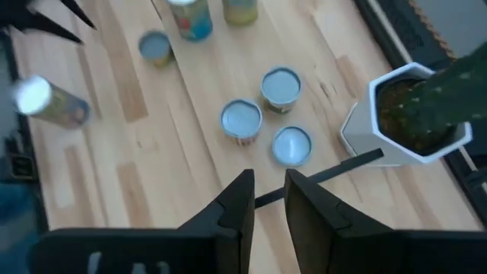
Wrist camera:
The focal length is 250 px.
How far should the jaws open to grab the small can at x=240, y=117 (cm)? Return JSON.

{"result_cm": 6.4}

